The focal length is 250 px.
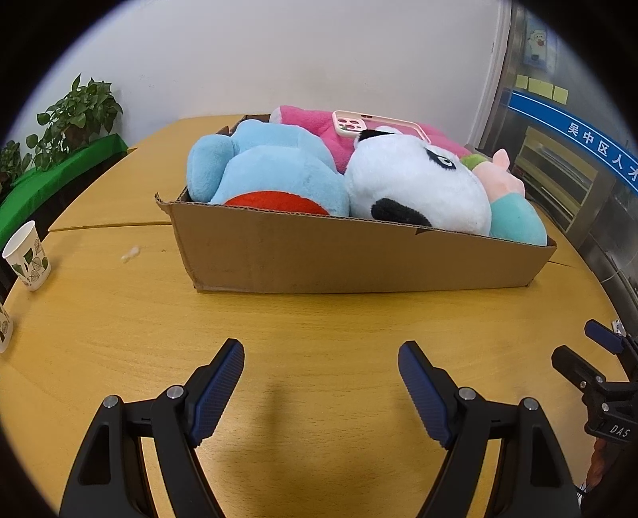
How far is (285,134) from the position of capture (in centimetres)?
21.6

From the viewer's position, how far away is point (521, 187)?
0.250 metres

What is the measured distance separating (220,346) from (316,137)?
215 mm

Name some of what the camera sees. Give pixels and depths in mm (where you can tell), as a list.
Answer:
- phone case (359, 126)
- cardboard box (351, 255): 182 mm
- soft toys (415, 187): 172 mm
- table (319, 319): 197 mm

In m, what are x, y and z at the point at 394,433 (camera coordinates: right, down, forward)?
(0.050, 0.107, 0.137)

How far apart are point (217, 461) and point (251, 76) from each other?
1.013 metres

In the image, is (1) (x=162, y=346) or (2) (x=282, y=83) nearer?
(1) (x=162, y=346)

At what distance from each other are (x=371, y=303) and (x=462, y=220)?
10.7cm

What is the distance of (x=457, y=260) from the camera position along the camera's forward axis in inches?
8.07

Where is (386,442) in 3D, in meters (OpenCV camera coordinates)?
(0.044, 0.110, 0.132)

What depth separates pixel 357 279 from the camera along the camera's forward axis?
205mm

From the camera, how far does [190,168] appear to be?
0.551 ft

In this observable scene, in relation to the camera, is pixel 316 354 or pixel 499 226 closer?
pixel 316 354

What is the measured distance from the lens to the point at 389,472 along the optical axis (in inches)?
4.57

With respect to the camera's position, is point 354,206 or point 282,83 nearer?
point 354,206

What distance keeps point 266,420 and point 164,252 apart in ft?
0.640

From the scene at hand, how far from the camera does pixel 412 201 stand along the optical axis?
0.573ft

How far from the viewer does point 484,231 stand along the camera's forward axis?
188 millimetres
